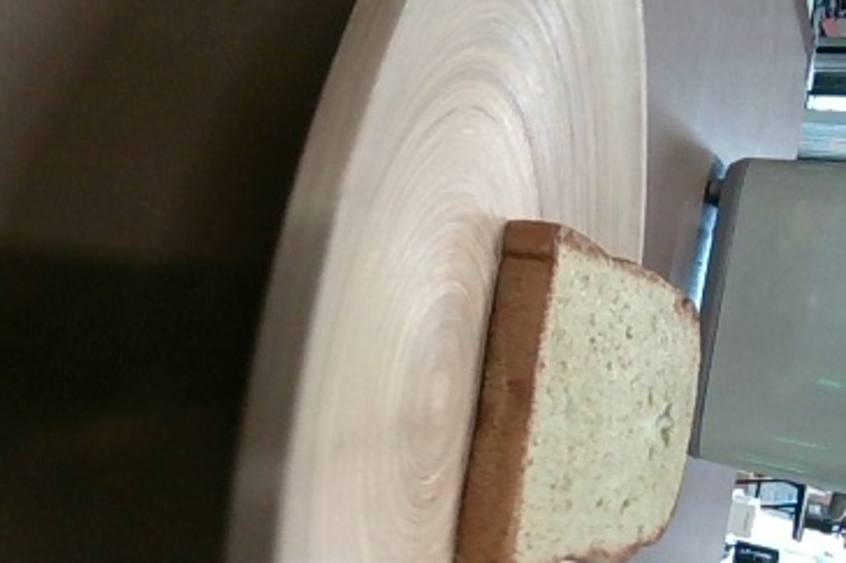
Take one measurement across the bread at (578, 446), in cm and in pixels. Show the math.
Real size ≈ 10.0 cm
Opposite edges: (561, 559), (608, 255)
Size in the image = sqrt((608 - 561)^2 + (559 - 255)^2) = 308 px
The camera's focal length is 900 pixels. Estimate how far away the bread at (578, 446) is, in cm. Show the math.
Depth = focal length * real size / size in the image = 900 * 10.0 / 308 = 29.2 cm
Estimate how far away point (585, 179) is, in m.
0.310
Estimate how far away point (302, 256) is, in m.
0.131
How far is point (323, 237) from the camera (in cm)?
13.2
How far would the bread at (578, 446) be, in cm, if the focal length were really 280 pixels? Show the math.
Depth = focal length * real size / size in the image = 280 * 10.0 / 308 = 9.1 cm
